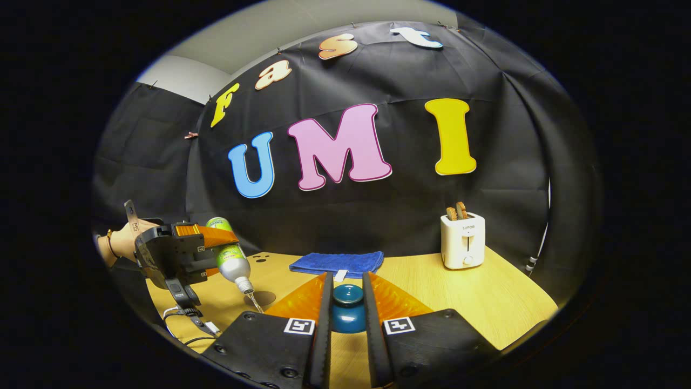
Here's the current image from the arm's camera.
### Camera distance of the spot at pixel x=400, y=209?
61.5 cm

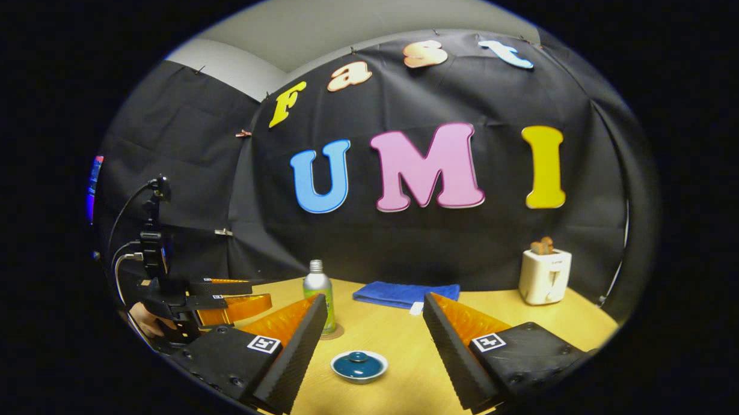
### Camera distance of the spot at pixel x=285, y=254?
96.6 cm

